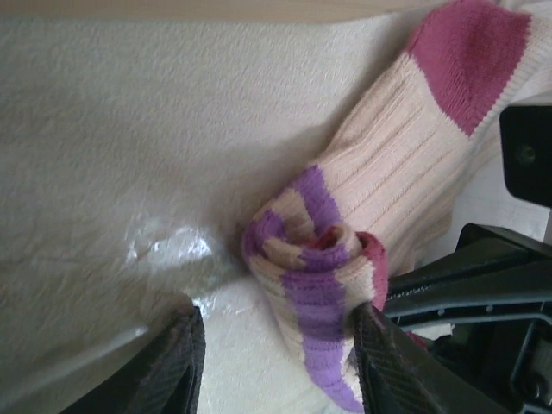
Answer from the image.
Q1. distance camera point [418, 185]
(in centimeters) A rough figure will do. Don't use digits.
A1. fourteen centimetres

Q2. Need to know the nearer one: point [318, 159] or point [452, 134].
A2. point [318, 159]

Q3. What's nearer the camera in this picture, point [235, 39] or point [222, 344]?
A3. point [235, 39]

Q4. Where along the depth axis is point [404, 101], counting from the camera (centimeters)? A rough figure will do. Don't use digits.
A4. twelve centimetres

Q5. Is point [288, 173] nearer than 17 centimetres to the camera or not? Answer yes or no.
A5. yes

